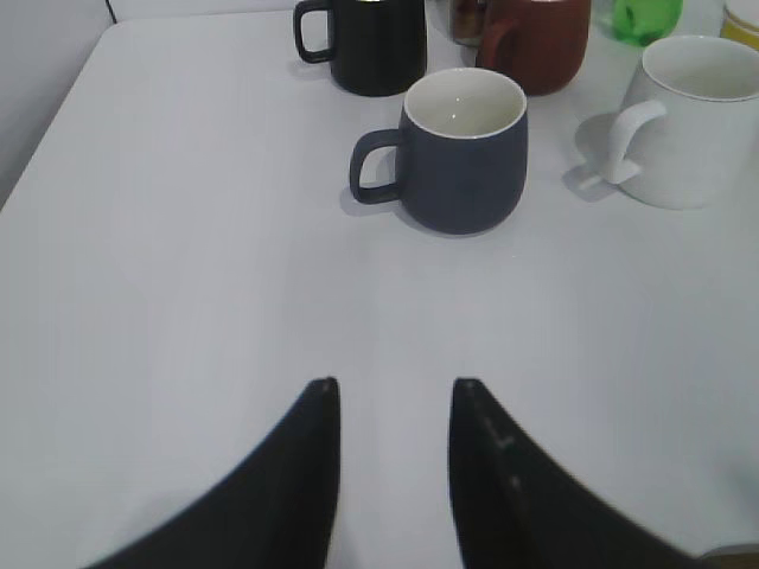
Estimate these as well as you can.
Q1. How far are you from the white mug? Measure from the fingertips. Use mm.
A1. 334

